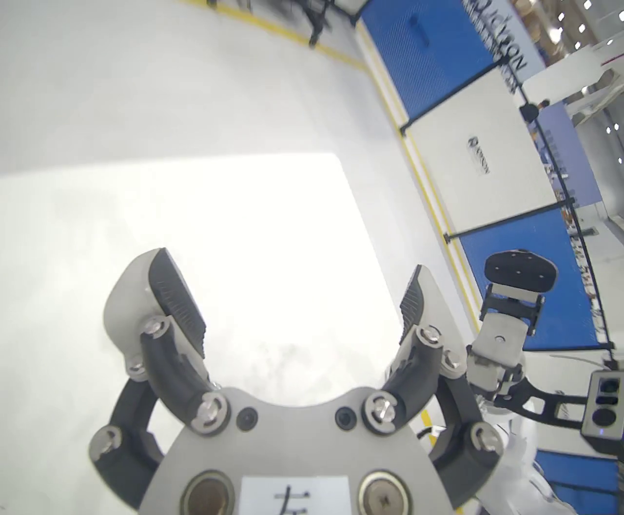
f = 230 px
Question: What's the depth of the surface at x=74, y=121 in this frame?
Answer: 88.2cm.

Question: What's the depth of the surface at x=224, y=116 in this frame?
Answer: 134.0cm.

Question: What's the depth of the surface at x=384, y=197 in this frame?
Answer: 228.1cm.

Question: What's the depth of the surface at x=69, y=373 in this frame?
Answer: 24.9cm.

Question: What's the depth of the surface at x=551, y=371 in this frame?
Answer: 266.0cm.

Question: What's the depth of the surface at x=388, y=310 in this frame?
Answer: 67.2cm.

